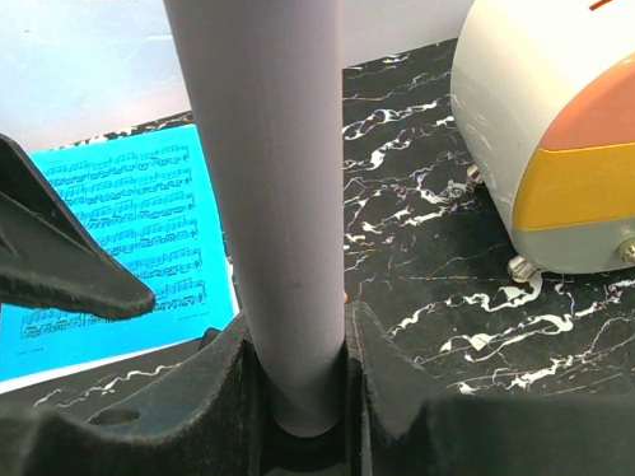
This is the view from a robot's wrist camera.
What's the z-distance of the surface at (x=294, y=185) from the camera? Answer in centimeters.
7.3 centimeters.
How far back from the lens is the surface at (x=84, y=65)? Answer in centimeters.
62.7 centimeters.
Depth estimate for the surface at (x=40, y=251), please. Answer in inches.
6.0 inches.
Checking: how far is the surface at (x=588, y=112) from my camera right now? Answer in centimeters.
34.1 centimeters.
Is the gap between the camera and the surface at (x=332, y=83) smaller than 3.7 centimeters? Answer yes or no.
No.
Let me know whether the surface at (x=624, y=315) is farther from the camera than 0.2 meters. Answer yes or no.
Yes.
